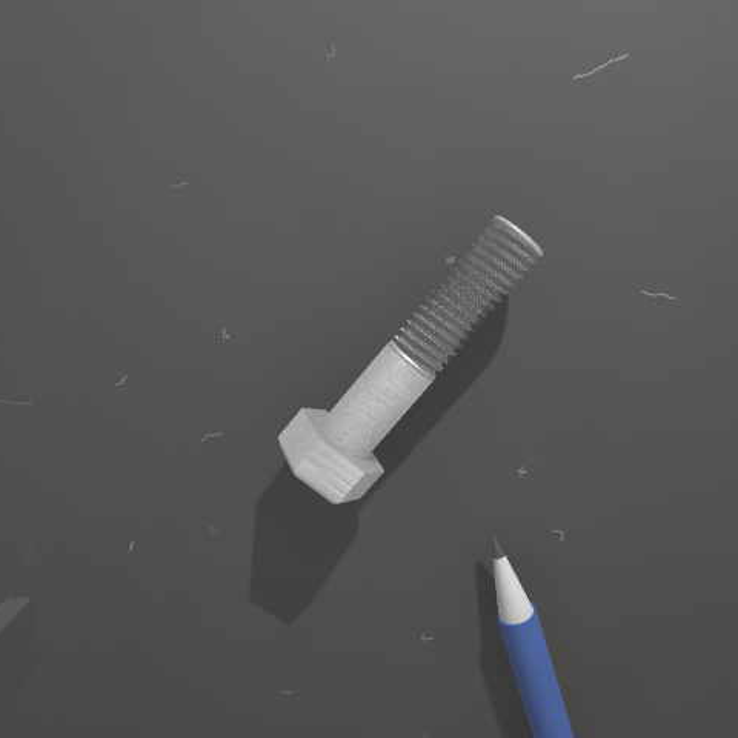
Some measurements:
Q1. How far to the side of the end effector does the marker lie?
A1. Right: 50 millimeters

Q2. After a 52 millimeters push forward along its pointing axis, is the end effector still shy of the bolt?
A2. Yes

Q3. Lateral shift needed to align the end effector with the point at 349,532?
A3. Left: 16 millimeters

